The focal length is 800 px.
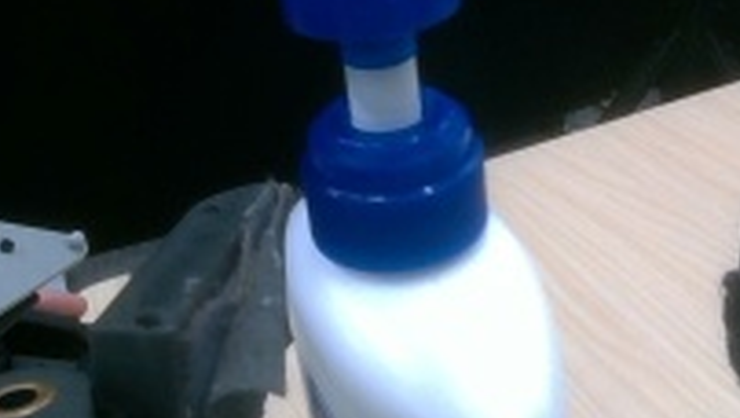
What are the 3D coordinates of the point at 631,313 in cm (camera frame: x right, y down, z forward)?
(14.4, 5.7, 42.8)

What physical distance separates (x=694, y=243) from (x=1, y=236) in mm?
375

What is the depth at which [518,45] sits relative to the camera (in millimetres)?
1393

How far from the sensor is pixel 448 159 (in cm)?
14.3

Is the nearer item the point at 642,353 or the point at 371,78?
the point at 371,78

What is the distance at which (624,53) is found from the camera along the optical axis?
58.33 inches

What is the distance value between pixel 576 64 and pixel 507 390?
1405 millimetres

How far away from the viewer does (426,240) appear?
0.146m

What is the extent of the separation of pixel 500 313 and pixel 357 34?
0.057m

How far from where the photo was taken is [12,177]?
1057mm

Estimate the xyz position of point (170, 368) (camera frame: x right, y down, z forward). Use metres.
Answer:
(-0.017, 0.014, 0.072)

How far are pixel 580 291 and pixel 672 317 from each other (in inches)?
2.07

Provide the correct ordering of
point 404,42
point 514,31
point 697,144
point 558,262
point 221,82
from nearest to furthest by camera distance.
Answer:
1. point 404,42
2. point 558,262
3. point 697,144
4. point 221,82
5. point 514,31

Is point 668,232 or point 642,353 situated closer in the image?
point 642,353

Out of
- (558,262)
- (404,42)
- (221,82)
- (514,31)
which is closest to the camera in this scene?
(404,42)

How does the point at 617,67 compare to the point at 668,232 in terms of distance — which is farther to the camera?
the point at 617,67

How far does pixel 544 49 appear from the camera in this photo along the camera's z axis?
141.8cm

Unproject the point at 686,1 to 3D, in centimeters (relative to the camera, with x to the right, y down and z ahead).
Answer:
(59.8, -39.1, 144.3)

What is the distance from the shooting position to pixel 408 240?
0.145 metres

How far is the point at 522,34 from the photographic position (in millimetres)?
1383

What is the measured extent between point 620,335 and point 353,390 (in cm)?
30.3

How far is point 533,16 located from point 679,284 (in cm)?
101.4

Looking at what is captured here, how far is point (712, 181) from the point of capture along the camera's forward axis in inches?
20.51
